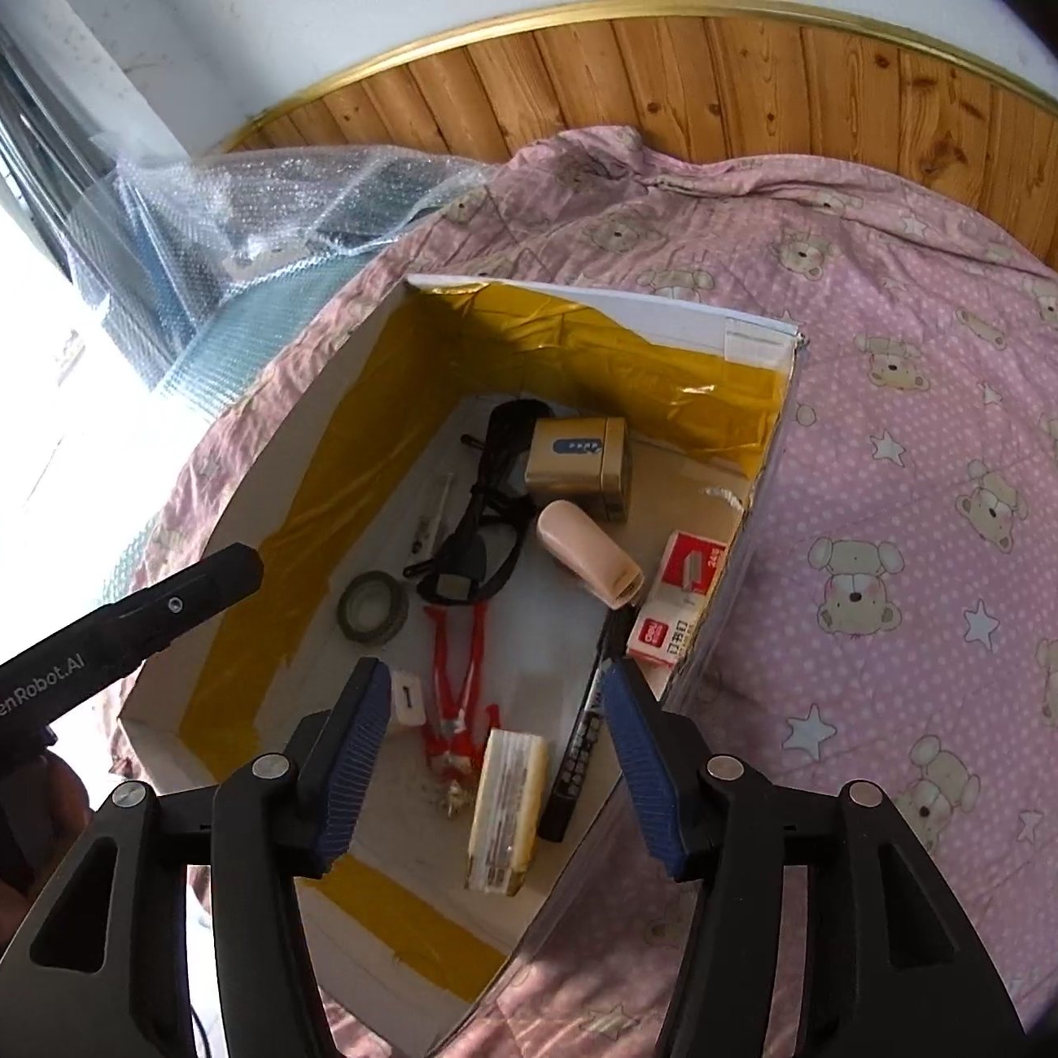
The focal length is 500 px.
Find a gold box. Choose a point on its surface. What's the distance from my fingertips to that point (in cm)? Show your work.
Where the fingertips would meet: at (495, 678), depth ≈ 12.9 cm
Gold box: at (578, 461), depth ≈ 26.0 cm
Ahead = object depth − fingertip depth = 26.0 − 12.9 = 13.1 cm
Right of the fingertips ≈ 4.4 cm
Down from the fingertips ≈ -7.8 cm
Total distance = √(ahead² + right² + down²) = √(13.1² + 4.4² + (-7.8)²) = 15.9 cm
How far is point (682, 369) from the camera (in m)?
0.227
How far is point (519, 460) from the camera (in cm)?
31.2
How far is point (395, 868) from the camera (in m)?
0.239
